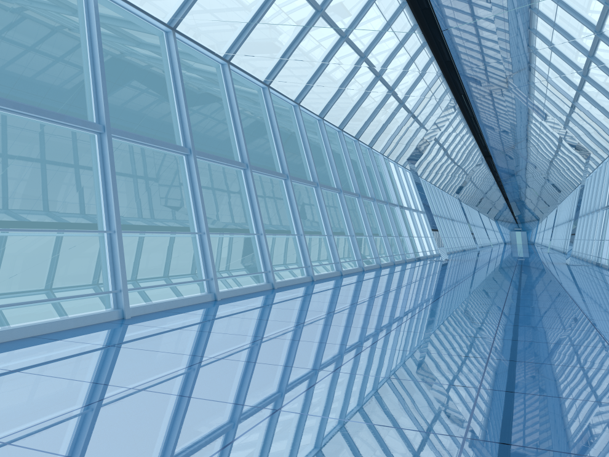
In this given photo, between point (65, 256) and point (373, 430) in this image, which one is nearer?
point (373, 430)

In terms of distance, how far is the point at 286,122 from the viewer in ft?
121

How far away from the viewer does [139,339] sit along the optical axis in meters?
5.30

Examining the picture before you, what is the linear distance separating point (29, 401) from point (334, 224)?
28.2 m

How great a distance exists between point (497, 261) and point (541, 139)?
8.33m

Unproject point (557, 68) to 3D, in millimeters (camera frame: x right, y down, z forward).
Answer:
(4591, -2785, 9005)

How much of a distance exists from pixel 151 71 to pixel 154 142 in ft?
140

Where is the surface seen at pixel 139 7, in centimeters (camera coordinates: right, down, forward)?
(-271, -348, 787)

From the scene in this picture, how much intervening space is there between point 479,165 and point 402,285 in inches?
428

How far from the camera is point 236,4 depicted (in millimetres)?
6832

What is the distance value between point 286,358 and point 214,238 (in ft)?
113

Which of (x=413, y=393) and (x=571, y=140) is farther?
(x=571, y=140)

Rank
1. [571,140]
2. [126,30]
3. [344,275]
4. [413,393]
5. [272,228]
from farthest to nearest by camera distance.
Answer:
[126,30] → [272,228] → [571,140] → [344,275] → [413,393]

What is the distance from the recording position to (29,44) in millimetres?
50786

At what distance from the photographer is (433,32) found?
6856mm

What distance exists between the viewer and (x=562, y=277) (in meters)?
14.4

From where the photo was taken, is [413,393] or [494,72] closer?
[413,393]

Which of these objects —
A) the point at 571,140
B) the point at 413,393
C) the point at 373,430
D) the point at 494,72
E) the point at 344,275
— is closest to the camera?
the point at 373,430

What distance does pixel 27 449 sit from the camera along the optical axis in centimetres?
275

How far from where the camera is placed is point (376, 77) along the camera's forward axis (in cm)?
959

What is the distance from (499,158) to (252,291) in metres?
12.4

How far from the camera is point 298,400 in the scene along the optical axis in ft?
11.6

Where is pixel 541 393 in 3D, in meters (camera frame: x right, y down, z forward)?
(1.51, 1.00, 3.78)
